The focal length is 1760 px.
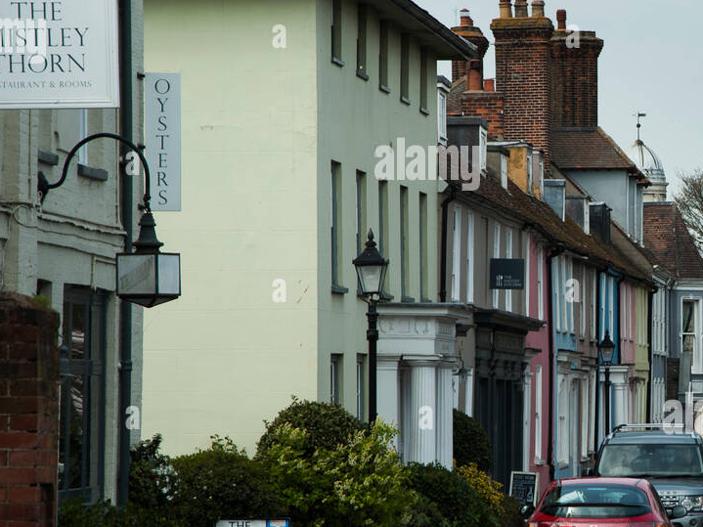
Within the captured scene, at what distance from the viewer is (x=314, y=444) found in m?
21.8

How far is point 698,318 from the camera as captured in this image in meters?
70.1

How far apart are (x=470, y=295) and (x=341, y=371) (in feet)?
31.4

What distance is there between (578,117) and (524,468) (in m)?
20.1

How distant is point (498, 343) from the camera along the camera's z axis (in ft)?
118

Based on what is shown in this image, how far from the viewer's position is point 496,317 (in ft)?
111

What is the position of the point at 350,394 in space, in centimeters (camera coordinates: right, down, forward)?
(-1, 191, 2580)

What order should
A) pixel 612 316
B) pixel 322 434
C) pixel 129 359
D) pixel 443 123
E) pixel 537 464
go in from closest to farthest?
pixel 129 359, pixel 322 434, pixel 443 123, pixel 537 464, pixel 612 316

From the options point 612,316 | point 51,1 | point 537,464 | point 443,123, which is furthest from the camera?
point 612,316

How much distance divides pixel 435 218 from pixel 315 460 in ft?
34.6

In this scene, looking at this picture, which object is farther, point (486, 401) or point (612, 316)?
point (612, 316)

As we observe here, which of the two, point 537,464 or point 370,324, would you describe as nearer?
point 370,324

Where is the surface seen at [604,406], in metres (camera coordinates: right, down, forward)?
(7.53, 4.25, 52.31)

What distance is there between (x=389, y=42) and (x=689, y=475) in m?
8.38

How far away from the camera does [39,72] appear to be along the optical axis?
12.8 metres

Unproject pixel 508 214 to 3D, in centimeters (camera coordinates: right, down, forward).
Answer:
(328, -102, 3666)

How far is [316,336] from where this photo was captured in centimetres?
2396

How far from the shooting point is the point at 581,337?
48574 millimetres

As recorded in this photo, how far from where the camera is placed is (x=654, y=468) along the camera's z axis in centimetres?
2674

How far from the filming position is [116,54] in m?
12.8

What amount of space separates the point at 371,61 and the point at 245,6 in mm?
3557

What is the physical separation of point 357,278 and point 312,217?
2.10m
